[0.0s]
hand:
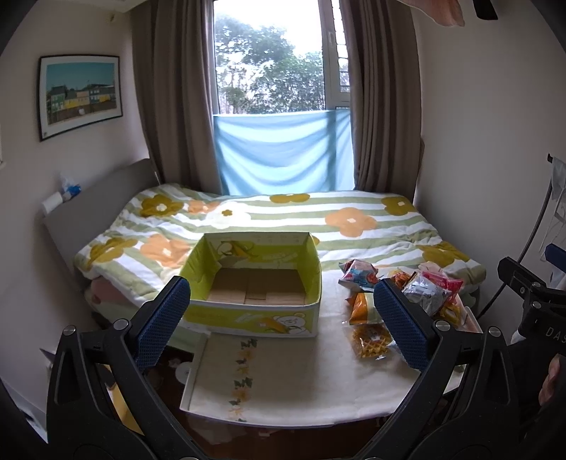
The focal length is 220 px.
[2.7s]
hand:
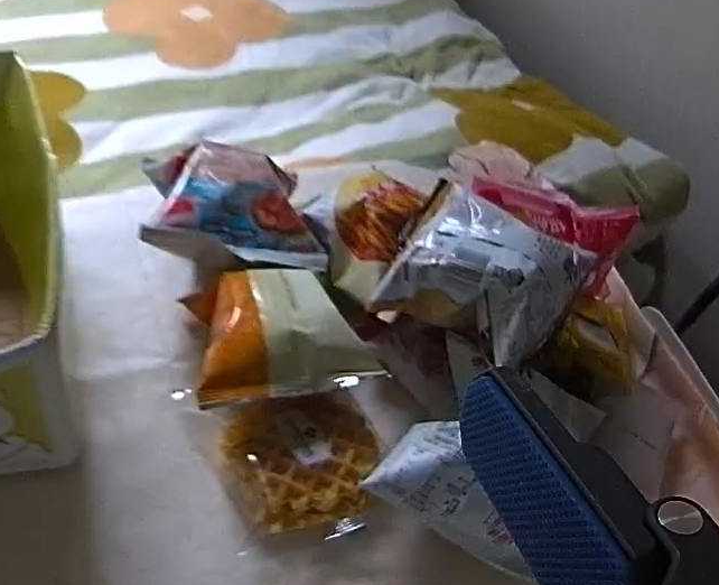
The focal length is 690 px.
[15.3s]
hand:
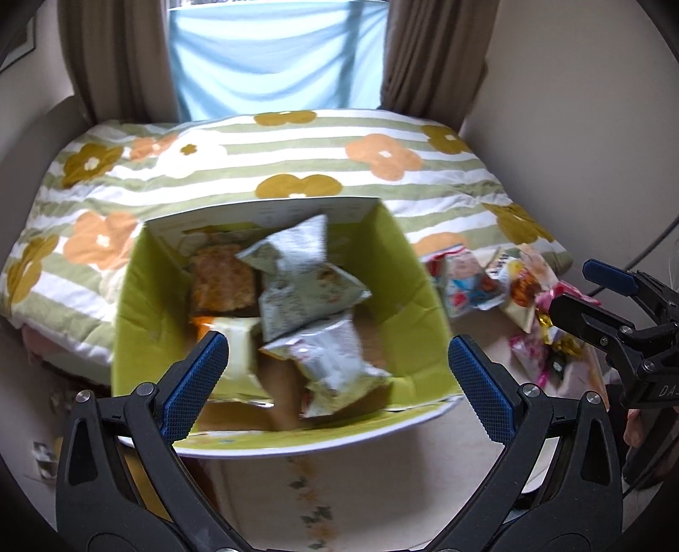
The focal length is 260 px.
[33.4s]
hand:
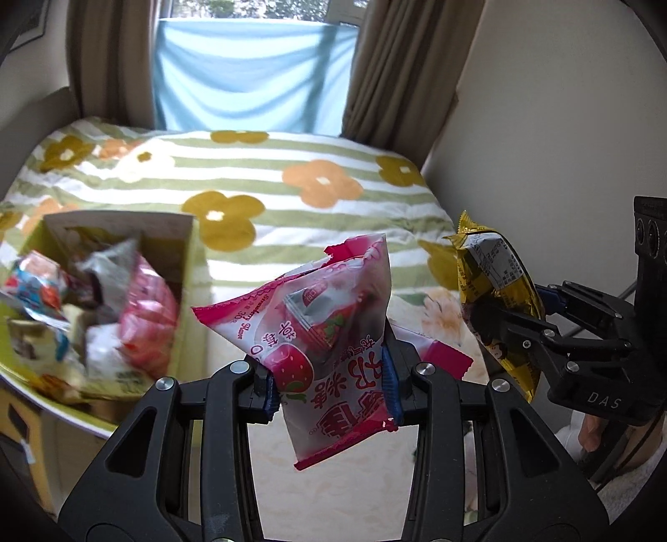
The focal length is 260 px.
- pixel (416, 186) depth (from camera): 101.6 centimetres
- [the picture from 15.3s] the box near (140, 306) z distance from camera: 22.1 centimetres
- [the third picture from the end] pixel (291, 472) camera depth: 37.2 centimetres
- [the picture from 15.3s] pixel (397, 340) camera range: 29.7 centimetres
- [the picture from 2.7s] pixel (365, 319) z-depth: 42.9 centimetres
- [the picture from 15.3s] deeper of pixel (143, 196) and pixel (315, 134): Pixel (315, 134)
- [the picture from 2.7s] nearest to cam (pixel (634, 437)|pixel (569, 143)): Pixel (634, 437)
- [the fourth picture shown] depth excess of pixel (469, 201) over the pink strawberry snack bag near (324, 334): 89.8 centimetres
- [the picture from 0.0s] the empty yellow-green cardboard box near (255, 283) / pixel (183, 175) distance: 141.0 centimetres
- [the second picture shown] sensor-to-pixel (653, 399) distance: 43.2 centimetres
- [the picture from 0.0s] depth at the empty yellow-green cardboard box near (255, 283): 57.5 centimetres
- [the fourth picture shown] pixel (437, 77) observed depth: 97.9 centimetres
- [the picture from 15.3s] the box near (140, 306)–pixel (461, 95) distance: 156.5 centimetres
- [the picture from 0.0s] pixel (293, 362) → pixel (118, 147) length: 163.1 centimetres
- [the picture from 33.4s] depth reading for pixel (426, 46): 86.0 centimetres
